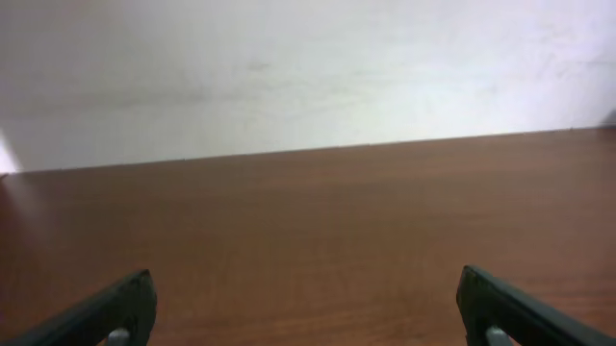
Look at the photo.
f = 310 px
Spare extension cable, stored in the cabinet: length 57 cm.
[request] Let me know the depth of the point at column 315, row 294.
[reply] 31.9cm
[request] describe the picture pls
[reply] A gripper camera looks across an empty dark brown wooden surface toward a whitish wall, with the black gripper fingers showing at the lower left and right.
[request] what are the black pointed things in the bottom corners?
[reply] the gripper's fingers
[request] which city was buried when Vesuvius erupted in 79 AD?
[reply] Pompeii was buried, along with nearby towns such as Herculaneum.
[request] I'm wondering how far the wall seen at column 308, row 66 is from the point at column 522, row 52.
[reply] 39.9cm
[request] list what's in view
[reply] A brown wooden surface, a pale wall behind it, and two dark gripper fingers at the bottom corners.
[request] does the point at column 210, row 320 sit closer to the lens than the wall seen at column 308, row 66 does
True or false?
[reply] true
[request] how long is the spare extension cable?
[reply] 57 cm
